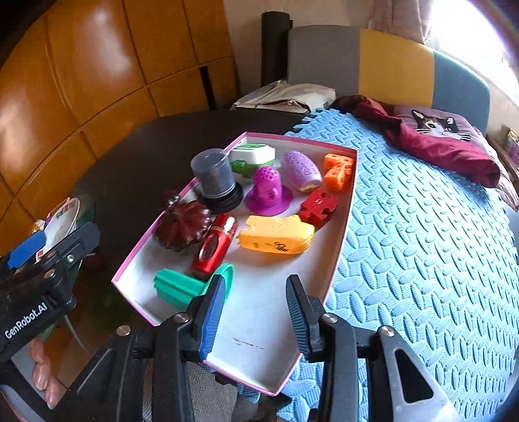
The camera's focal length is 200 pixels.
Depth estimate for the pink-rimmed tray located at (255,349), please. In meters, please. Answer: Close to 0.141 meters.
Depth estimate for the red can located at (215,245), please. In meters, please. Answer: Close to 0.184 meters.
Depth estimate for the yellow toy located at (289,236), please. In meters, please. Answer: Close to 0.175 meters.
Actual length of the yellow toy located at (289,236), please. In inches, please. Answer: I'd guess 2.7 inches.
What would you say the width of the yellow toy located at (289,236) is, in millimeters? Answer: Looks like 33 millimeters.
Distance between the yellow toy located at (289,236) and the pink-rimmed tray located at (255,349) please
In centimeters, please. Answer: About 10.2 centimeters.
